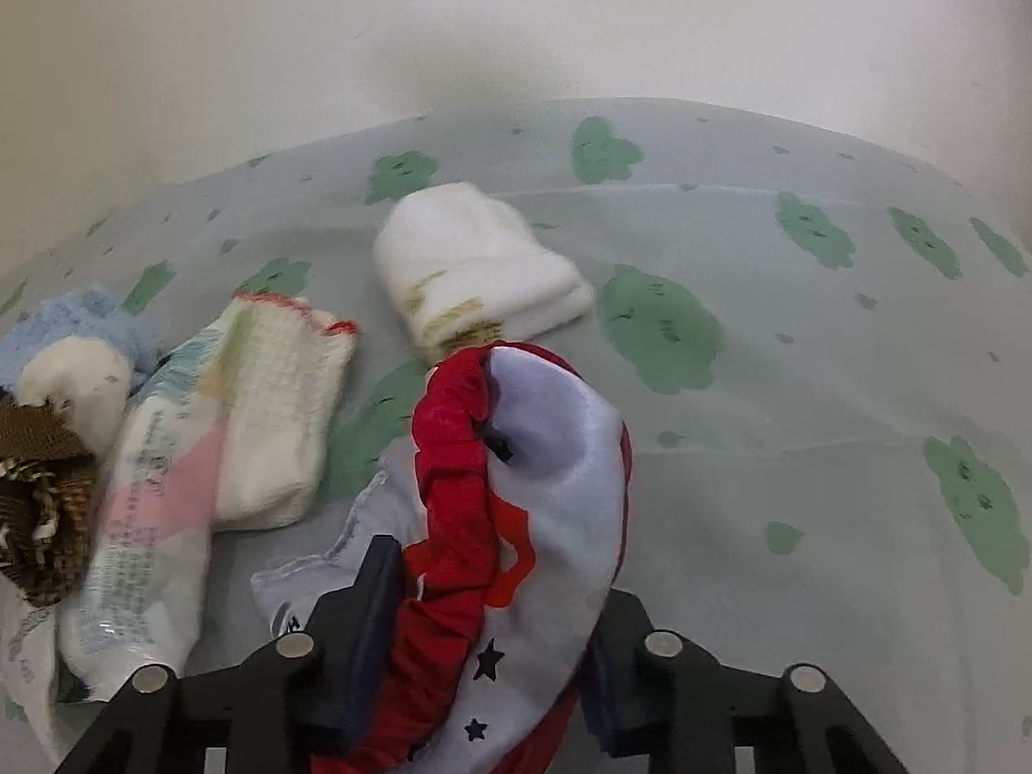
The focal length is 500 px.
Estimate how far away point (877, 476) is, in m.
0.12
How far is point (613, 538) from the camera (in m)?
0.09
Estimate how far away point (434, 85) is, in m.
0.29
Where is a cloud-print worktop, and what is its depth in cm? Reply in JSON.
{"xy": [848, 440], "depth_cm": 13.1}
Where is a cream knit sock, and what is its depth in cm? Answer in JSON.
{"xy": [276, 407], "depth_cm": 14.9}
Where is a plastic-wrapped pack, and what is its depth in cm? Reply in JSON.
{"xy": [146, 521], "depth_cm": 10.3}
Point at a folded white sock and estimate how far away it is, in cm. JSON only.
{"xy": [475, 261], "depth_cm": 16.8}
